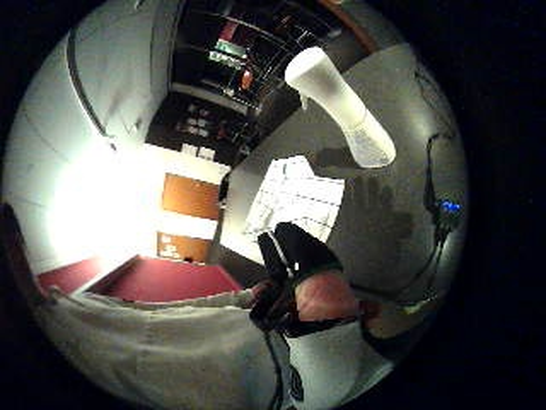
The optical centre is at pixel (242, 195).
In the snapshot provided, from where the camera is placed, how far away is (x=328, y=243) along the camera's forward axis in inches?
10.94

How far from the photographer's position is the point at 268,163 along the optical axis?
0.624 m

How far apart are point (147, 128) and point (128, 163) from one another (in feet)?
4.459

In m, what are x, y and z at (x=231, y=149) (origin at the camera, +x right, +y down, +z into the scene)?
(-0.377, -1.607, 4.390)

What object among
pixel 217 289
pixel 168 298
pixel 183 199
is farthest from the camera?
pixel 183 199

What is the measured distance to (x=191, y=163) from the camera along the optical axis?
3984mm

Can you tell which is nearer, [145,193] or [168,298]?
[168,298]

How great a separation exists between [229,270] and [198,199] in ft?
8.059

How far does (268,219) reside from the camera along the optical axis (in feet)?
1.714

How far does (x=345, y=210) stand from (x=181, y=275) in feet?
8.965

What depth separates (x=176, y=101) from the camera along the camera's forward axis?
12.563 feet

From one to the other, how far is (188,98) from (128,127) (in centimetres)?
272.2

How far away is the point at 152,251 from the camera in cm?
377.6

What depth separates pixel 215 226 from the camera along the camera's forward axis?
4.489 m

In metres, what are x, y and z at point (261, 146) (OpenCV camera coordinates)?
(0.113, -0.288, 0.726)

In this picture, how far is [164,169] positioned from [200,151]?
50.89 inches

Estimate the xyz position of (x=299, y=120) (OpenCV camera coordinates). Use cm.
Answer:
(23.2, -30.8, 46.4)

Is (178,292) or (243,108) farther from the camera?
(243,108)

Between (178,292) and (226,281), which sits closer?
(178,292)

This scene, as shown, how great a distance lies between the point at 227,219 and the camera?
1.004m

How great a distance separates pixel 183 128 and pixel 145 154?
1.468m

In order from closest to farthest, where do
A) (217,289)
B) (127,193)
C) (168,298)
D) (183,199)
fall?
(168,298), (217,289), (127,193), (183,199)

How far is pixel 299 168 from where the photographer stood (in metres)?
0.425
